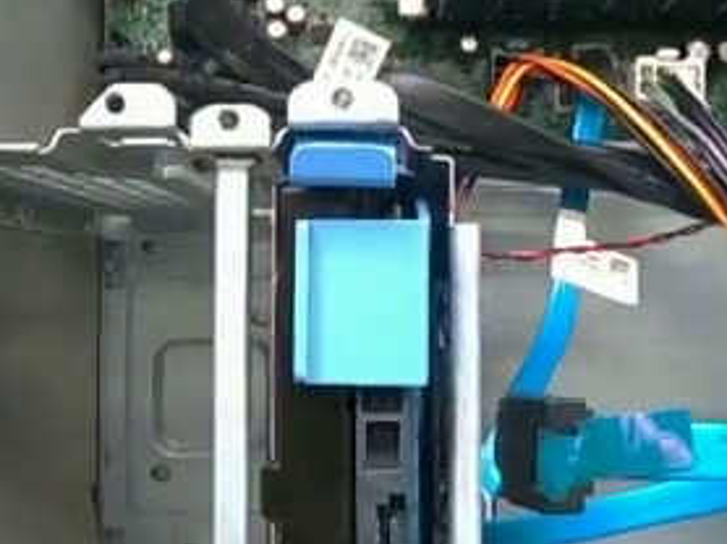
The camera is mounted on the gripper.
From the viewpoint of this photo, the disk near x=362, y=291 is 163 mm away.
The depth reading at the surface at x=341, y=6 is 305 mm.
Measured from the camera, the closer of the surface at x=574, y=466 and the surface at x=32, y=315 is the surface at x=574, y=466.
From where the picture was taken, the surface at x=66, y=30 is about 269 mm away.
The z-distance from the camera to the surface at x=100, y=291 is 319 mm.
